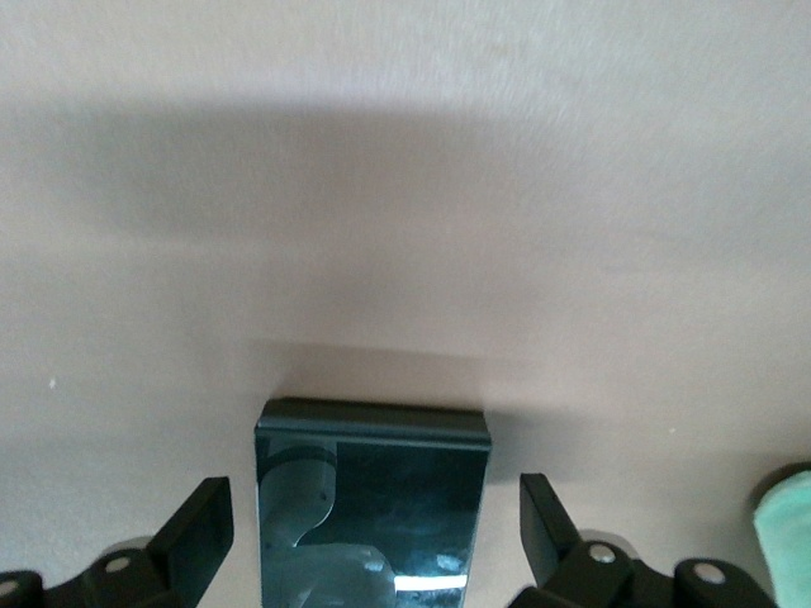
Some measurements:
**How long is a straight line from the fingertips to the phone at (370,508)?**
Something like 1.6 centimetres.

